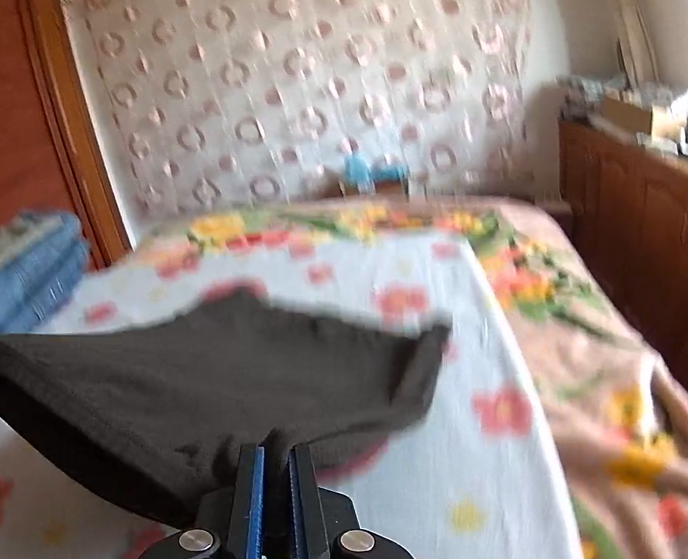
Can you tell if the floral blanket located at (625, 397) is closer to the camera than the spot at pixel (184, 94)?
yes
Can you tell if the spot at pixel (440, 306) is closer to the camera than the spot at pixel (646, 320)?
yes
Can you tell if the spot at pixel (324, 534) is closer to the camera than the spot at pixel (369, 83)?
yes
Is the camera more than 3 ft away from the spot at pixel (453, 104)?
yes
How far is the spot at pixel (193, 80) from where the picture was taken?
6.6 ft
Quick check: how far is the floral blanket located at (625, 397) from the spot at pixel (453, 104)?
5.7 ft
